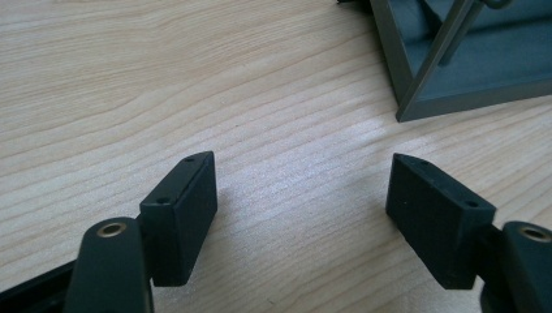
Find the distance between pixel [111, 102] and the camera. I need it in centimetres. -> Its depth is about 13.3 cm.
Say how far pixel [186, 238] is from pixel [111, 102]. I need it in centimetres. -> Close to 9.6 cm.
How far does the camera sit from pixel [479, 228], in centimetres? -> I'd estimate 6.2 cm.
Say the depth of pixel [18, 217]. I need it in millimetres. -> That's 106 mm.
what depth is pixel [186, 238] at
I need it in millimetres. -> Around 69 mm.
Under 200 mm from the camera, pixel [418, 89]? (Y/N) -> Y
